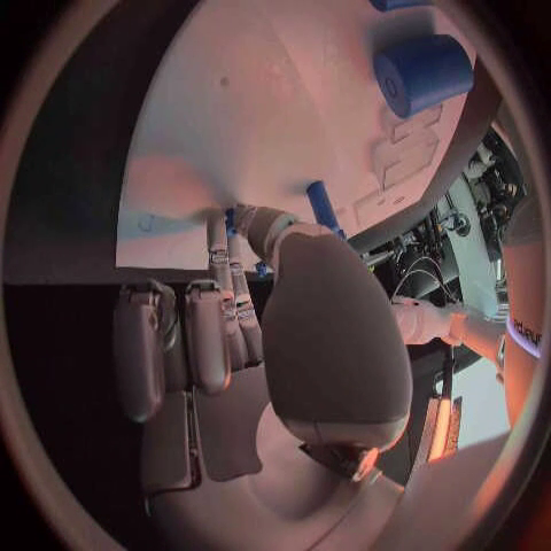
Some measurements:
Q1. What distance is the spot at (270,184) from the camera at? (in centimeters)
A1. 12.3cm

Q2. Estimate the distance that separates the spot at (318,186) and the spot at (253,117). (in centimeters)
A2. 7.1cm

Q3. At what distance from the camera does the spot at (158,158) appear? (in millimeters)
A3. 68mm

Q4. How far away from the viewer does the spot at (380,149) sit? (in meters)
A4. 0.103m

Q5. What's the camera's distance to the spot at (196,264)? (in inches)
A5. 8.4in

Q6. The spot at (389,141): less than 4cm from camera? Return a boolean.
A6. False

